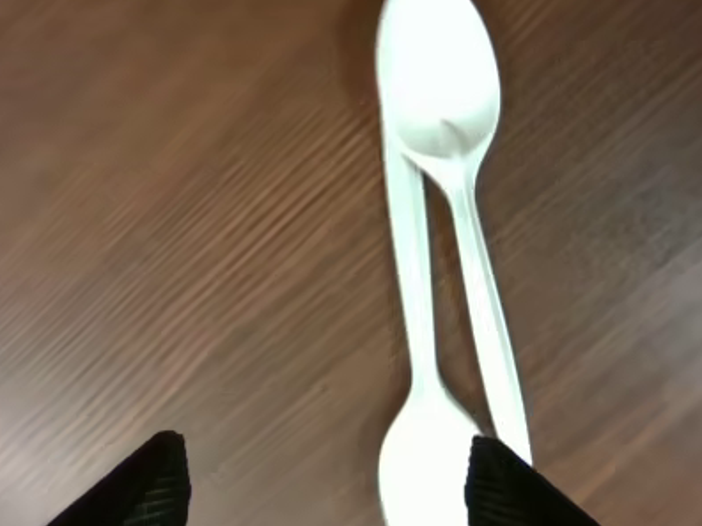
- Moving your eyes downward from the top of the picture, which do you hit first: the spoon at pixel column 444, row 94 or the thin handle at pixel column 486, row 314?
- The spoon.
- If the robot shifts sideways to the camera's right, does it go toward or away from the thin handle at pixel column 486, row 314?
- Toward.
